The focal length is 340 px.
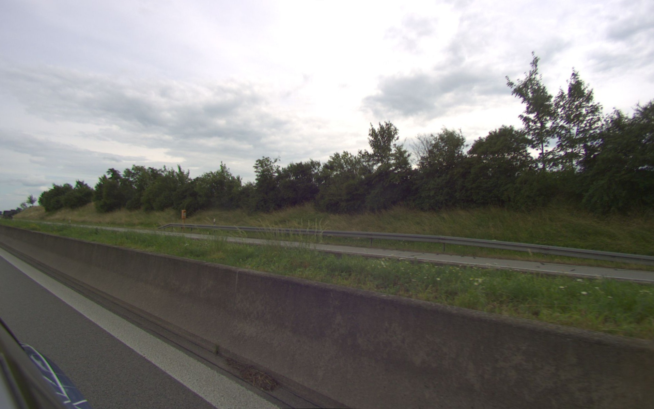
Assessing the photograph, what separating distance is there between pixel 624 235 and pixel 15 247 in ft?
83.2

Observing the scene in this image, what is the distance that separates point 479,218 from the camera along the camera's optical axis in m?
19.7

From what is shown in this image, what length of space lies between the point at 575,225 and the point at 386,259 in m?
10.6

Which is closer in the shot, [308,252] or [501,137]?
[308,252]

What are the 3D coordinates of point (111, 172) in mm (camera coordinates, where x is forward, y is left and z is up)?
(65116, 40237, 5789)

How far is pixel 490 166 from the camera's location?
1970 centimetres

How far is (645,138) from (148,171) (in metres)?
67.2

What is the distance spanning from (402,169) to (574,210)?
10781 millimetres

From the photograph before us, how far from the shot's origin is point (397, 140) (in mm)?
27908

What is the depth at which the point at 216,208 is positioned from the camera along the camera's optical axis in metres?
39.7

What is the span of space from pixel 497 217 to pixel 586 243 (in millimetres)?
4568

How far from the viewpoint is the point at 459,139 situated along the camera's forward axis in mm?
22158

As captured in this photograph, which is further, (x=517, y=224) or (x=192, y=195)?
(x=192, y=195)

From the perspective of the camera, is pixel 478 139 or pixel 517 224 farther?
pixel 478 139

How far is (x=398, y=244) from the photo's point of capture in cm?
2039

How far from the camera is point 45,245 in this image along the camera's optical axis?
10100 mm

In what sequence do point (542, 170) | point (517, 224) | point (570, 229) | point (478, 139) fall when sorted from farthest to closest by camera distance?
point (478, 139)
point (542, 170)
point (517, 224)
point (570, 229)

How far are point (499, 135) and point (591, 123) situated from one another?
4493 millimetres

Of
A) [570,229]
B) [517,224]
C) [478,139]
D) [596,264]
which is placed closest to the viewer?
[596,264]

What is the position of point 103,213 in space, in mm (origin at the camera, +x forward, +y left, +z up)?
(64629, 41482, -1810)

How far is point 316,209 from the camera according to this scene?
29.1m

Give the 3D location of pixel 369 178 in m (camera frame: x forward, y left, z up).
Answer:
(25.99, -3.60, 1.87)

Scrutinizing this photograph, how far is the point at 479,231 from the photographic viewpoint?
18523 mm
